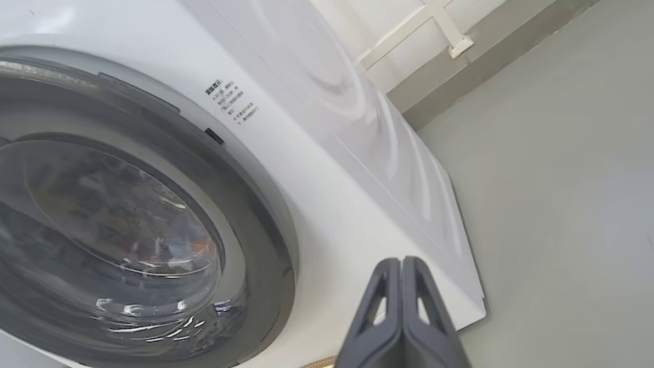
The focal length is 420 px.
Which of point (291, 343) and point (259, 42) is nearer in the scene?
point (259, 42)

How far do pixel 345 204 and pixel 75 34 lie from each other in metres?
0.28

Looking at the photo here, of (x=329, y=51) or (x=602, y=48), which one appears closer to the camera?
(x=329, y=51)

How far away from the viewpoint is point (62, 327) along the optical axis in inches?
23.35

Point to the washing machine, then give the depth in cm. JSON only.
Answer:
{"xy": [320, 67], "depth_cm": 53.3}

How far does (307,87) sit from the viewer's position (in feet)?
1.55

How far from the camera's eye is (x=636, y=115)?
59.9 centimetres

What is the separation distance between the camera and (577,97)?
0.74 meters

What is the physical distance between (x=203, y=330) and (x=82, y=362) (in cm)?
20.1

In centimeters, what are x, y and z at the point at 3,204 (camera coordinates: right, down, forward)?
(-37.8, 2.4, 53.2)

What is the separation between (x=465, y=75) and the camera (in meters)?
1.03

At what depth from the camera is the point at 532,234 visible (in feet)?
1.97

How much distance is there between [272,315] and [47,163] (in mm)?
302

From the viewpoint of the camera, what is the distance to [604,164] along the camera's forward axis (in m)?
0.58

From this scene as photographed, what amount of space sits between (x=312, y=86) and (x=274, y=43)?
0.06 metres

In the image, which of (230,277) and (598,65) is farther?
(598,65)

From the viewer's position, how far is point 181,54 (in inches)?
15.06

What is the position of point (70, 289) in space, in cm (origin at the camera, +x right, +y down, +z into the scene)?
(-34.1, 14.1, 59.5)
